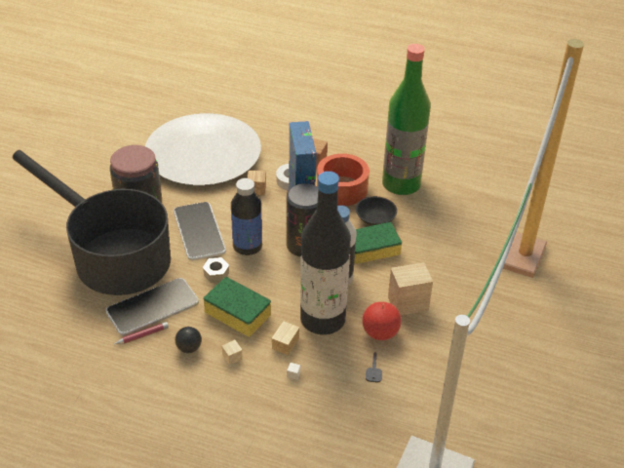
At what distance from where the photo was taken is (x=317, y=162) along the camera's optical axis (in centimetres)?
184.8

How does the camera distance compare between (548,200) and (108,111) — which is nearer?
(548,200)

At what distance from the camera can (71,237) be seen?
1.614 metres

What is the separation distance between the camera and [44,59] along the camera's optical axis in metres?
2.129

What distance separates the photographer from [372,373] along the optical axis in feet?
4.874

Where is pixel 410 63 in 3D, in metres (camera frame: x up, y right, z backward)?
(0.295, 0.172, -1.639)

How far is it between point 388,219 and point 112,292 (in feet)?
1.693

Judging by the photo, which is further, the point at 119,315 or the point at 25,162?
the point at 25,162

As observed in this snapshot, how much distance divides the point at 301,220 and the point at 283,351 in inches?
9.26

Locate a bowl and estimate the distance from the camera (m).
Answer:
[375,210], 1.769 m

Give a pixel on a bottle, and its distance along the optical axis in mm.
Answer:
[325,262], 1434 mm

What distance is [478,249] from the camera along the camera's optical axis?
170.3cm

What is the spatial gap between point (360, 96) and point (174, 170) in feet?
1.518

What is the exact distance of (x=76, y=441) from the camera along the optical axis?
1.387 m

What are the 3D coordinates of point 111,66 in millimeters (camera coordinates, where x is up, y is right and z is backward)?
(374, -448, -2114)

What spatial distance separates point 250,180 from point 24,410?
1.701 ft

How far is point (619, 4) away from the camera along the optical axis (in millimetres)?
2363

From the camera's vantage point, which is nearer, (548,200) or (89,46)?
(548,200)

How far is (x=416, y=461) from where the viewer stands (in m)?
1.355
